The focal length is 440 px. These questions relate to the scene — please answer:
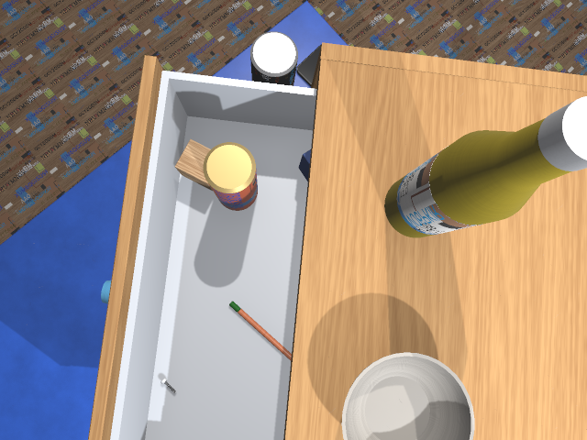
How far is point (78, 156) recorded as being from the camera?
4.791ft

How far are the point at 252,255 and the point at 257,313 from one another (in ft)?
0.24

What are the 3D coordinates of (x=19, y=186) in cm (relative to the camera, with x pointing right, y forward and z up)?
(-89.4, 143.6, 11.0)

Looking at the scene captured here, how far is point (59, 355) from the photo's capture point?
70.8cm

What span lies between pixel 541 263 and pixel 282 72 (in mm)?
448

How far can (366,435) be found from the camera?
385mm

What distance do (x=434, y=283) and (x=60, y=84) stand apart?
1502 millimetres

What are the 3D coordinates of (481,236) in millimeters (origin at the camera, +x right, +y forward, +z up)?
(180, 421, -15)

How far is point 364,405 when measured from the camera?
39.1 cm

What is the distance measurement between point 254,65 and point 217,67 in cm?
92.4

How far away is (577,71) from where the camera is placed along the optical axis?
5.293ft

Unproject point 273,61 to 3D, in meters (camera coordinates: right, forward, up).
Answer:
(-0.030, 0.674, 0.243)

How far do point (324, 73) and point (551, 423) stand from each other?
39.1cm

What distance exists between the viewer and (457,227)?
12.66 inches

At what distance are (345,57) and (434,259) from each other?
215 millimetres

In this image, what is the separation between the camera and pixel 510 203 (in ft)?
0.85

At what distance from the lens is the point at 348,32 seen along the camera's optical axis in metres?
1.57

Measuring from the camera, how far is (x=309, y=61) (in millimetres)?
785
